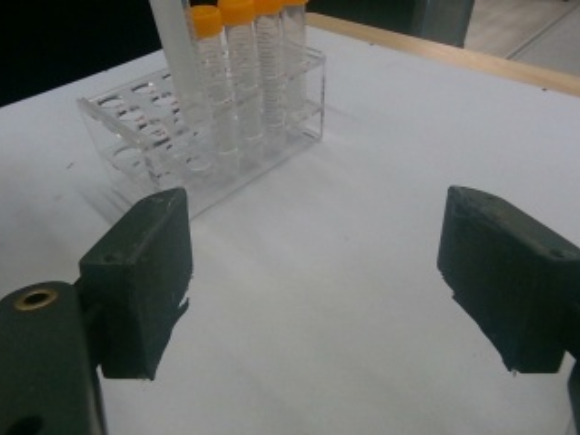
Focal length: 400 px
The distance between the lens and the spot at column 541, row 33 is 232.5 cm.
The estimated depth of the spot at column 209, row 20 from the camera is 20.9 cm.
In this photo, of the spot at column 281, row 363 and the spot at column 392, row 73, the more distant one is the spot at column 392, row 73.
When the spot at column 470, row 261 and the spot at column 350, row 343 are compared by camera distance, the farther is the spot at column 350, row 343.
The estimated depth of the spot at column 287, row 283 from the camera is 22.9 cm.
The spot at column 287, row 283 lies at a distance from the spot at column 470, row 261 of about 14.9 cm.
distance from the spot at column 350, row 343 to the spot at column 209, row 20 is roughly 18.5 cm
